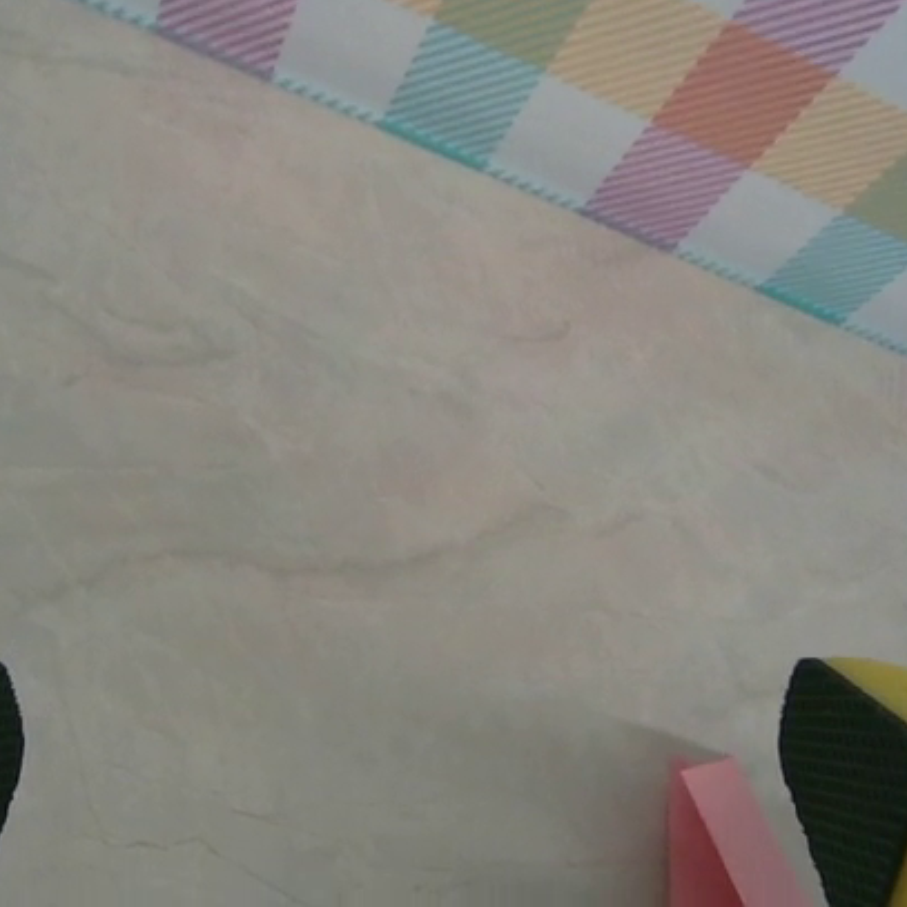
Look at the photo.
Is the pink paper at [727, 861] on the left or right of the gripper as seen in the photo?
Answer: Right
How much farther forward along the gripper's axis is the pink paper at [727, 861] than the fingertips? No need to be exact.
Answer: Approx. 7 in
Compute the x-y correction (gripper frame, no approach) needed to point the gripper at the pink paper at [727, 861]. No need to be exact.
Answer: 6 in to the right and 11 in down
